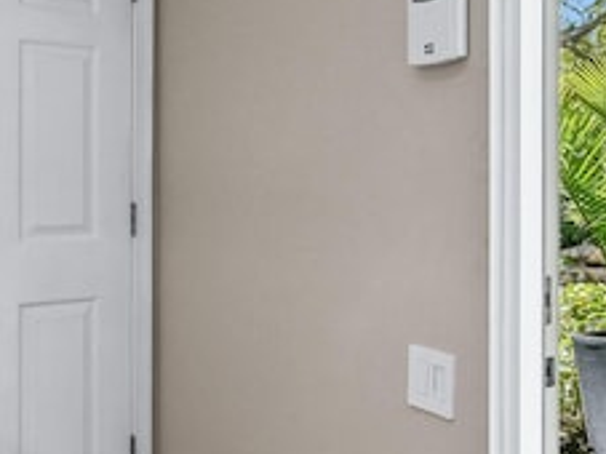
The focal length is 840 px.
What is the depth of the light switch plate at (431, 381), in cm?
165.7
